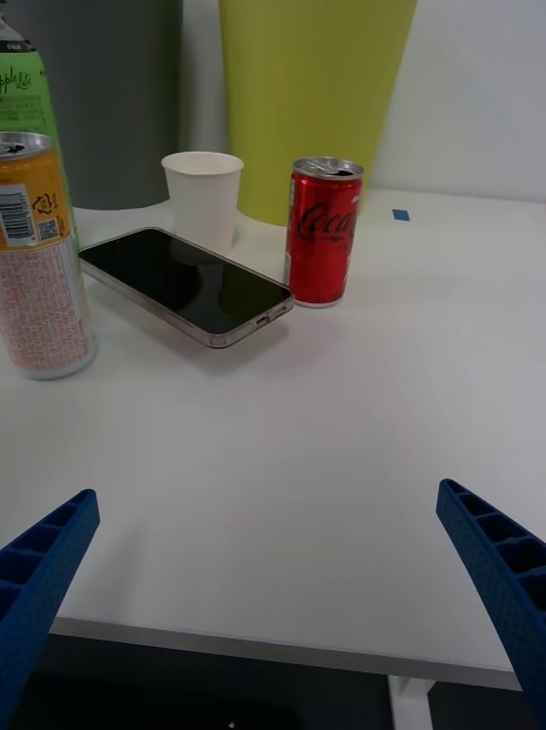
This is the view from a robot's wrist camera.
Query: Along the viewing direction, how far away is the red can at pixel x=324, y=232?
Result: It's about 33.3 centimeters away.
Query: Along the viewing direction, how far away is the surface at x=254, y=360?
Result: It's about 31.6 centimeters away.
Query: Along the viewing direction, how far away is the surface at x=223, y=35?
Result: It's about 44.0 centimeters away.
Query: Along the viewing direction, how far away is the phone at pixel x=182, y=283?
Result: It's about 31.7 centimeters away.
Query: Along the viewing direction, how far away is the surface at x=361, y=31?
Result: It's about 39.5 centimeters away.
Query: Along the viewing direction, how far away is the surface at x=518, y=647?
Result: It's about 9.5 centimeters away.
